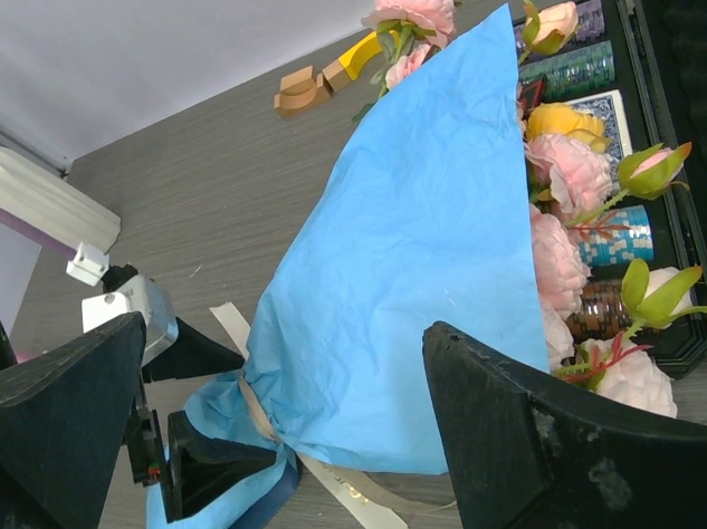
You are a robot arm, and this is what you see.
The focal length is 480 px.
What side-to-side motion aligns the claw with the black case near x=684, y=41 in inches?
11.6 inches to the right
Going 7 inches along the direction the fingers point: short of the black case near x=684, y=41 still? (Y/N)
Y
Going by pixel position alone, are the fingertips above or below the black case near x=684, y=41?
below
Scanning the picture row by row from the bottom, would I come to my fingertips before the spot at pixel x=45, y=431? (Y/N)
N
